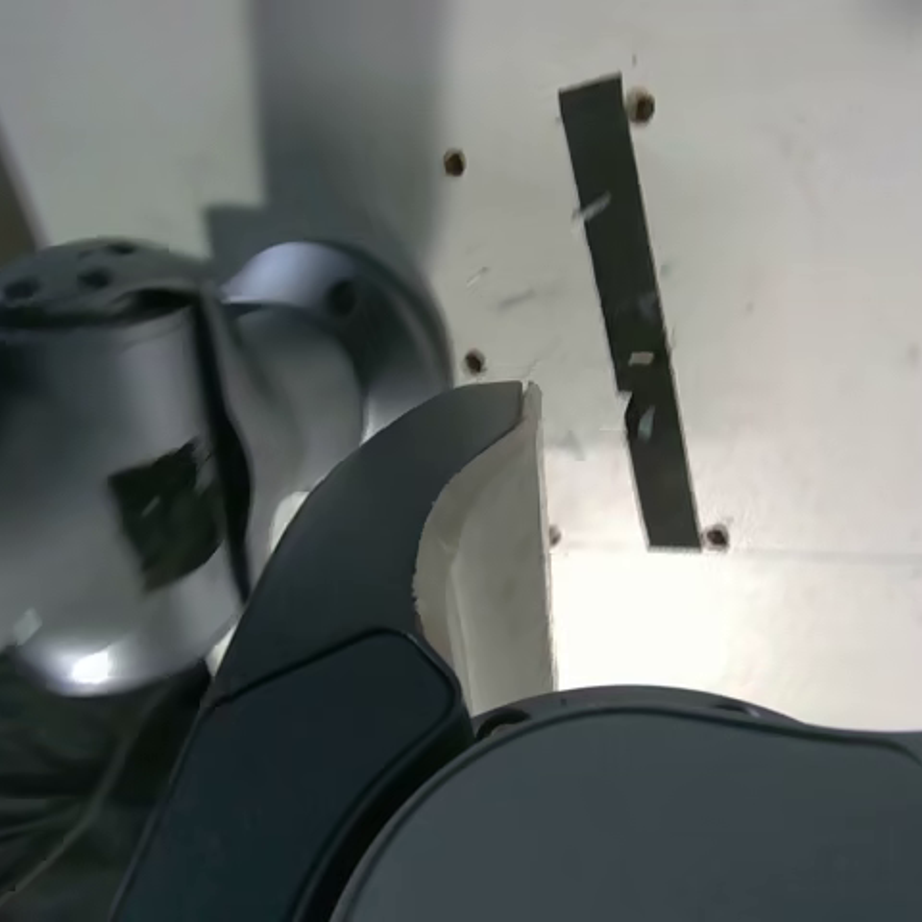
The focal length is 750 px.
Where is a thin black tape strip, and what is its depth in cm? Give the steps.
Location: (596, 120)
Endpoints: (588, 85), (671, 546)
Size in pixels = √((671 − 588)² + (546 − 85)²) = 468 px
True size ≈ 15.0 cm
Distance = focal length × true size / size in pixels = 750 × 15.0 / 468 = 24.0 cm
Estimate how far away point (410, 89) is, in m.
0.244
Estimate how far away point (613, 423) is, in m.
0.256
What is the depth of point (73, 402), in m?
0.173
